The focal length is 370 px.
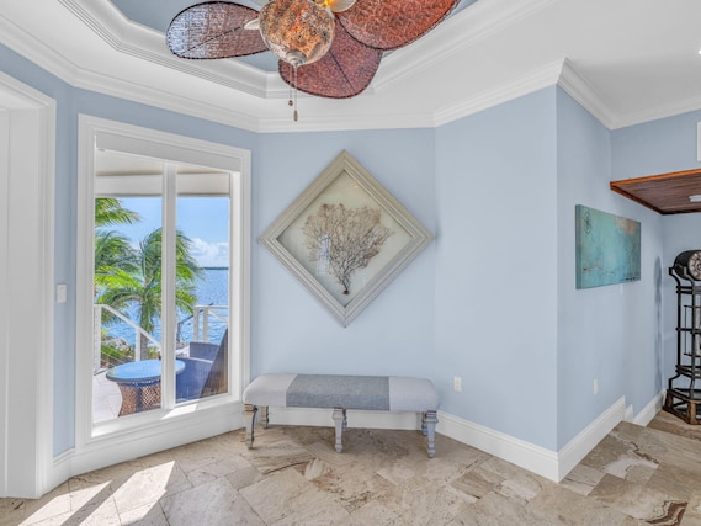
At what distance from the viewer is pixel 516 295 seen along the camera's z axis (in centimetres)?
251

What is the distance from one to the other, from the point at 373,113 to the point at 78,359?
265 cm

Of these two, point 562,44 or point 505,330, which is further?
point 505,330

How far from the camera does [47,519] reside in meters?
1.93

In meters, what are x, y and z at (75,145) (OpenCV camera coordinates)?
(-1.68, -0.71, 2.26)

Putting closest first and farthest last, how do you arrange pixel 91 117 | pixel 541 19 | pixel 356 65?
pixel 356 65
pixel 541 19
pixel 91 117

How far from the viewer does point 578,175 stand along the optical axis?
2521 millimetres

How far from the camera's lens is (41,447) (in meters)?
2.09

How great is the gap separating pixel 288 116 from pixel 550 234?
210cm

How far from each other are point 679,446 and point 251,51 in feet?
12.3

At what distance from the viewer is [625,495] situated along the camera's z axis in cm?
217

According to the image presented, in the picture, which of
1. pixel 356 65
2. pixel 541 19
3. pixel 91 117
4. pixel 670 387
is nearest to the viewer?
pixel 356 65

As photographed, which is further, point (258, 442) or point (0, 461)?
point (258, 442)

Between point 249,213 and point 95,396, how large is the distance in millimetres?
1687

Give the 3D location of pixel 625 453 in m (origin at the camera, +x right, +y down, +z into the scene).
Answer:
(1.92, 1.33, 2.62)

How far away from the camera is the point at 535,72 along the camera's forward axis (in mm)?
2326

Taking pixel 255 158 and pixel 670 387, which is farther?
pixel 670 387

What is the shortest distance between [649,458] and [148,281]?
3.74 meters

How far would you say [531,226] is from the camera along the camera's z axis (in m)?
2.42

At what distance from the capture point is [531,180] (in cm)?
242

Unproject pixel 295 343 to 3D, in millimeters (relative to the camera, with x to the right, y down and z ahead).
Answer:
(-456, 658, 3053)

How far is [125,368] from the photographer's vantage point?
2.68m

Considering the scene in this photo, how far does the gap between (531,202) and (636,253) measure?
167cm
